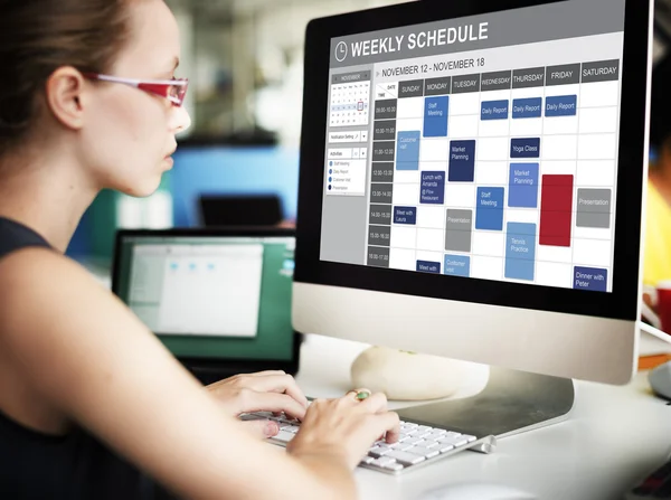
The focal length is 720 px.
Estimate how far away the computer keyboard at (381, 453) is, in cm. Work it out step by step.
Opposite edges: (268, 439), (489, 452)
True size ~ 24.1 cm
Size in pixels = sqrt((489 - 268)**2 + (452 - 439)**2) = 221 px
Distance from the camera = focal length * true size / size in pixels = 720 * 24.1 / 221 = 78.5 cm
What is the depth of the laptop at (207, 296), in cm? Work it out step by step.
Opposite edges: (111, 289), (292, 289)
True size ~ 31.9 cm
Size in pixels = 292 - 111 = 181 px
Distance from the camera = focal length * true size / size in pixels = 720 * 31.9 / 181 = 126.9 cm
